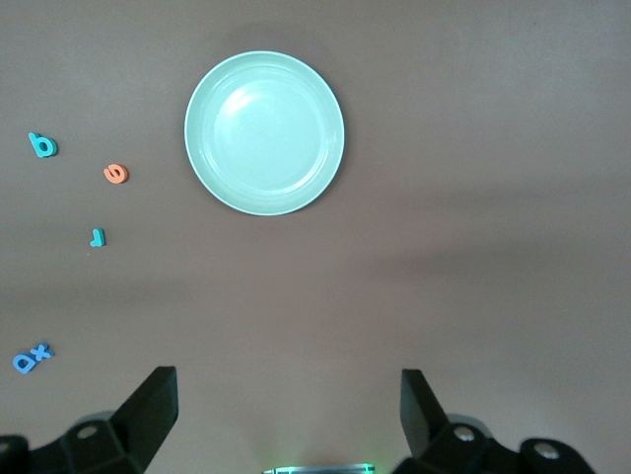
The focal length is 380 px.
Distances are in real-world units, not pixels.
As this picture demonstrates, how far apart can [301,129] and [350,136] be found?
2.56 inches

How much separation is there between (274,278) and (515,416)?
0.468 meters

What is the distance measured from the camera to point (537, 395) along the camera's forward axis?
624 millimetres

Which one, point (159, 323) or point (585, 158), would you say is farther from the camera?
point (159, 323)

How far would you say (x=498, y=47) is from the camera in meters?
0.471

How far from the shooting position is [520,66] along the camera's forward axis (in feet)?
1.565

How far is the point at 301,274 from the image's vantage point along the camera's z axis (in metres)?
0.556

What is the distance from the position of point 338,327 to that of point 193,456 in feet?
1.163

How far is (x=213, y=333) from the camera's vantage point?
23.00 inches

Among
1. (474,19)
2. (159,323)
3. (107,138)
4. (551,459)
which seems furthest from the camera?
(159,323)

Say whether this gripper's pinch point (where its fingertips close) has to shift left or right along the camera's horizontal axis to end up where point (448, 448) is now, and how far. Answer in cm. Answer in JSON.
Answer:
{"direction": "right", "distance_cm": 4.5}

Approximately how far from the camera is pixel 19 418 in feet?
2.062

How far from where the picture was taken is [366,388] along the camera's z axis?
2.023ft

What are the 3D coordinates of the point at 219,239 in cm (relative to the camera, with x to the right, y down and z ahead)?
(-13.9, 0.1, 54.0)

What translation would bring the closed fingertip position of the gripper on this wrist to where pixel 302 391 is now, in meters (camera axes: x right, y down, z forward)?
(-0.015, 0.188, 0.453)

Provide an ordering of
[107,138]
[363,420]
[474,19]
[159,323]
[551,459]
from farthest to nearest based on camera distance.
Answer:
[363,420] → [159,323] → [107,138] → [474,19] → [551,459]

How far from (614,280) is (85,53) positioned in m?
0.793

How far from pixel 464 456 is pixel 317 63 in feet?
1.538

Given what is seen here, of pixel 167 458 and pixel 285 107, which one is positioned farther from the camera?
pixel 167 458

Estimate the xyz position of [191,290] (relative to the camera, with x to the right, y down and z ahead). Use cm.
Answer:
(-18.7, 7.7, 56.3)

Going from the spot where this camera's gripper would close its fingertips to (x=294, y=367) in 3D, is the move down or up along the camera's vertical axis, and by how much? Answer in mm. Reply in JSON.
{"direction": "down", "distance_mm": 145}

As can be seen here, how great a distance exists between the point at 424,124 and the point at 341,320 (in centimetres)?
30.2

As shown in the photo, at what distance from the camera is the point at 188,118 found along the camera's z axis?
468 millimetres

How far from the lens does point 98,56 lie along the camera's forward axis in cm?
46.9

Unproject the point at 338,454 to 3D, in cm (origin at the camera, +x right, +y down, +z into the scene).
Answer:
(3.6, 37.4, 65.6)

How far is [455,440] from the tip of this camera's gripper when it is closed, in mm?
79

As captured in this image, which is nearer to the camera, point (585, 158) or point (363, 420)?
point (585, 158)
